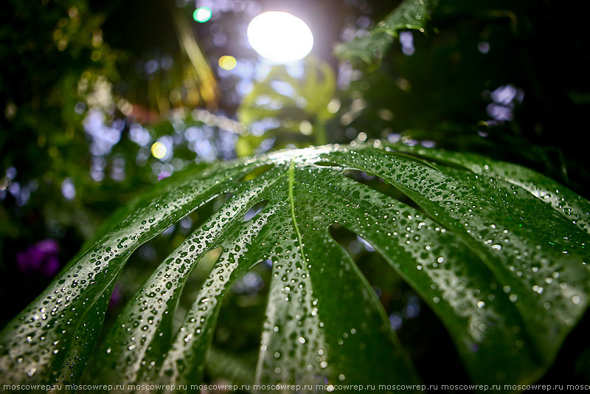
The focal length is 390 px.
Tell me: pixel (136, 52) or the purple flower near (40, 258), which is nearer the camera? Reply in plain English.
Between pixel (136, 52) and the purple flower near (40, 258), the lens is nearest to the purple flower near (40, 258).
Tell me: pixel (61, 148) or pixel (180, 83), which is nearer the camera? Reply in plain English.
Between pixel (61, 148) and pixel (180, 83), the lens is nearest to pixel (61, 148).
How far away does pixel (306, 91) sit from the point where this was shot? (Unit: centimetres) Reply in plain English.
Measured from the camera, pixel (306, 91) is 67.4 cm away.
